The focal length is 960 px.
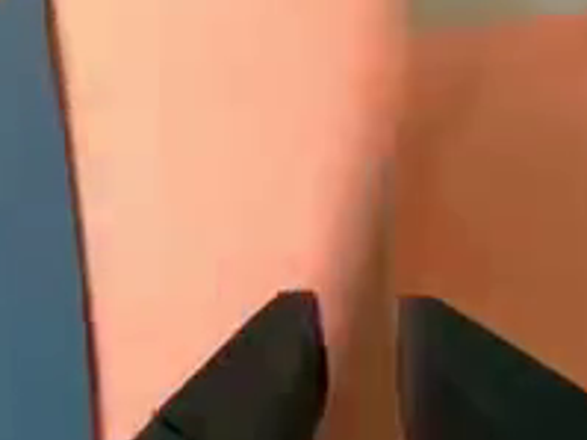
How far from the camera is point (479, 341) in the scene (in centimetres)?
9.3

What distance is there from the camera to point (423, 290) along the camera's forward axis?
29.4cm

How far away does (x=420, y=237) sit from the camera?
0.990 ft

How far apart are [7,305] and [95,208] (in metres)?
0.045

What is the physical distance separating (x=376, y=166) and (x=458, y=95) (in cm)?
3.8

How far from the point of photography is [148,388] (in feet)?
0.969

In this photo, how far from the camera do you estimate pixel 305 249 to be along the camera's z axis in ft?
1.011

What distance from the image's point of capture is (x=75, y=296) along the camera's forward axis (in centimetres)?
31.2

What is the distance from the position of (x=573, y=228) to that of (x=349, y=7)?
4.69 inches

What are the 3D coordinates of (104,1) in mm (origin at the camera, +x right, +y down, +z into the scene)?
(-76, -87, 377)

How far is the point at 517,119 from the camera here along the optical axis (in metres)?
0.316

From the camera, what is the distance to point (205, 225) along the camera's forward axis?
32.0cm

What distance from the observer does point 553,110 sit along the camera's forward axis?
12.42 inches

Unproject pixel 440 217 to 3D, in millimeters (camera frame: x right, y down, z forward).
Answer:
(46, -1, 304)

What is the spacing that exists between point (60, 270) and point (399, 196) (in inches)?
4.53

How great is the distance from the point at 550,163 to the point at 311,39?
0.099 m

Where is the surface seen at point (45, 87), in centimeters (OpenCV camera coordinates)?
(-9.4, -5.0, 35.7)
